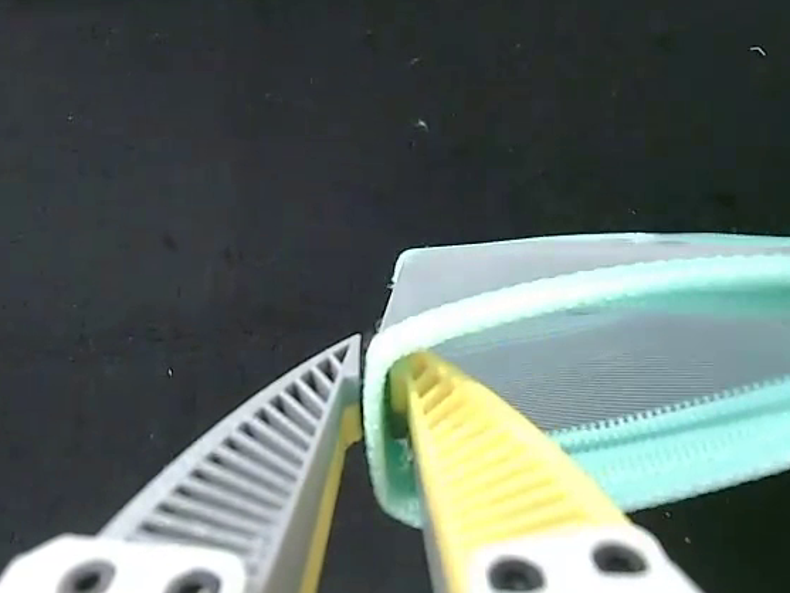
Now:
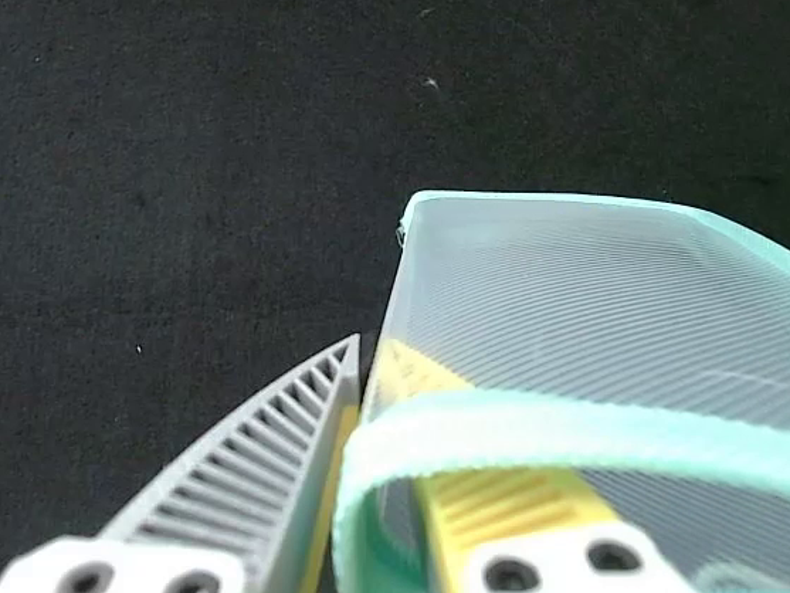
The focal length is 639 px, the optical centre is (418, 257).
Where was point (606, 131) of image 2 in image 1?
[580, 160]
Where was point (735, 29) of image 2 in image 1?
[693, 63]
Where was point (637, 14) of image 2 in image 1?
[605, 55]
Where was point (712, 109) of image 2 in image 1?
[675, 137]
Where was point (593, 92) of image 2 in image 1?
[568, 126]
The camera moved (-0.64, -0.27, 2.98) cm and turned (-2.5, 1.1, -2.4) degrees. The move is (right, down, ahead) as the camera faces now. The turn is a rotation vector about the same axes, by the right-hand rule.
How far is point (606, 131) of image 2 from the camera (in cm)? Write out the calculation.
Same point in image 1: (580, 160)
Lens distortion: small
Without the rotation = (580, 160) rotated by (2.5, -1.1, 2.4) degrees = (573, 138)
Parallax in x = 573 - 606 = -33 px
Pixels from centre = 573 - 418 = 155 px
Depth = (focal length * move right - pixels from centre * move ahead) / parallax = (639 * (-0.64) - 155 * 2.98) / (-33) = (-408.96 - 461.9) / (-33) = -870.86 / (-33) = 26.4 cm
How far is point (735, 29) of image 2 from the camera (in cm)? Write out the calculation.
Same point in image 1: (693, 63)
Lens distortion: small
Without the rotation = (693, 63) rotated by (2.5, -1.1, 2.4) degrees = (691, 45)
Parallax in x = 691 - 735 = -44 px
Pixels from centre = 691 - 418 = 273 px
Depth = (focal length * move right - pixels from centre * move ahead) / parallax = (639 * (-0.64) - 273 * 2.98) / (-44) = (-408.96 - 813.54) / (-44) = -1222.5 / (-44) = 27.8 cm
